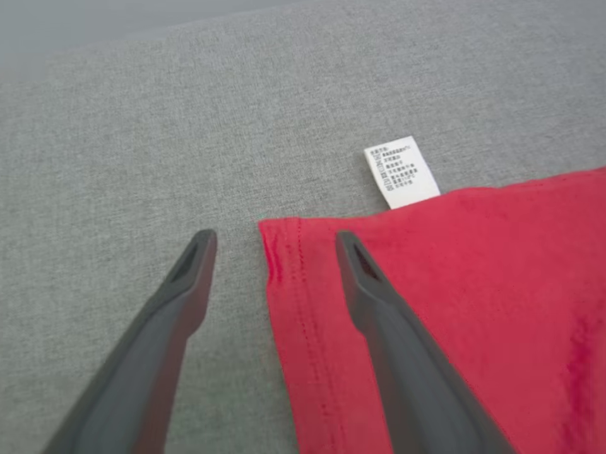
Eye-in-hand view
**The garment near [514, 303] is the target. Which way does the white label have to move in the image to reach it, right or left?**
right

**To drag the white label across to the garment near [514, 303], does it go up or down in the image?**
down

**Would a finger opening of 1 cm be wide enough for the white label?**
no

